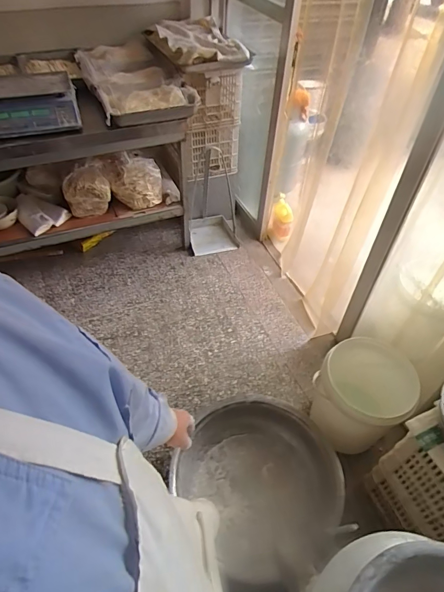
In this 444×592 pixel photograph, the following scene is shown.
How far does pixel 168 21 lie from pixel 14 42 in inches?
26.68

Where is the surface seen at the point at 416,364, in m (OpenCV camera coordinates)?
(0.777, 0.275, 1.535)

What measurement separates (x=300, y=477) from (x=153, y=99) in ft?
4.924

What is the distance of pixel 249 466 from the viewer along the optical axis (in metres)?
1.397

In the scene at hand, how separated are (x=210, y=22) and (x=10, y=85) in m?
1.060

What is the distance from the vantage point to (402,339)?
158.5cm

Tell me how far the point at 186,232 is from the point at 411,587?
1865 millimetres

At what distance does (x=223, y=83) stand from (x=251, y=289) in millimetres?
993

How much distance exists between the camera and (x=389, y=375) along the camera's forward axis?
1.411 m

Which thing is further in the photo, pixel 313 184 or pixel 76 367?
pixel 313 184

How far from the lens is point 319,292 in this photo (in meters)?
1.872

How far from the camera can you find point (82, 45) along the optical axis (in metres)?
1.642

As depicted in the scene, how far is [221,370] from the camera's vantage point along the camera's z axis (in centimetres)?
166.4

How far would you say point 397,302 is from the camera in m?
1.551

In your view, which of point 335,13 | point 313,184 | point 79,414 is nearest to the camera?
point 79,414

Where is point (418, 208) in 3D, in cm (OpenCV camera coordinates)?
(66.1, -29.6, 128.8)

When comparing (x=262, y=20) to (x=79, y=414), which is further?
(x=262, y=20)

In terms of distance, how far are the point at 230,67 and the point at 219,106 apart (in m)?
0.223

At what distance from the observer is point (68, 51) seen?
5.332 ft

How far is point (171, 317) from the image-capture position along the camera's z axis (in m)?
1.827

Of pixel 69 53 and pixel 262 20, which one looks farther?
pixel 262 20

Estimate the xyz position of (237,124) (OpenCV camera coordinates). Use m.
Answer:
(0.080, -0.893, 1.994)

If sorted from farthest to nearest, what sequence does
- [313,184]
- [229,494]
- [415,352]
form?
[313,184], [415,352], [229,494]
